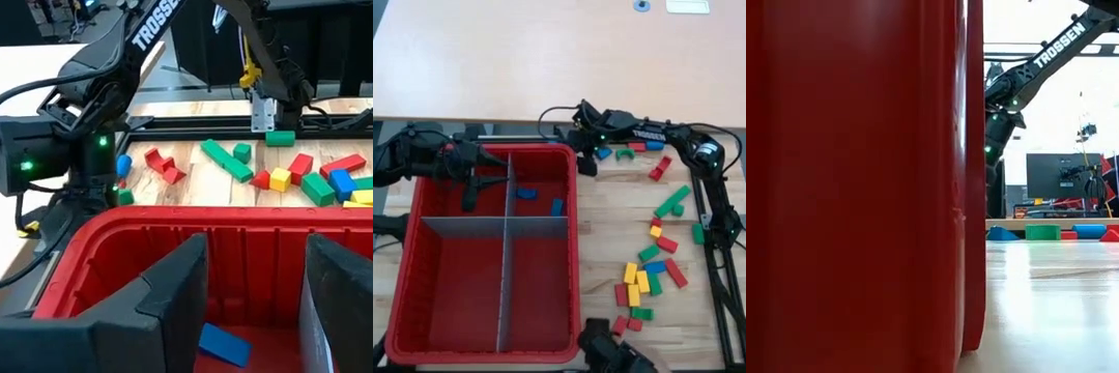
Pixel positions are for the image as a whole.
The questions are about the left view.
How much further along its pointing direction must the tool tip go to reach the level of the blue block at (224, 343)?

220 millimetres

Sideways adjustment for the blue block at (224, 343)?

14 millimetres to the left

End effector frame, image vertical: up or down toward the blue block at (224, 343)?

down

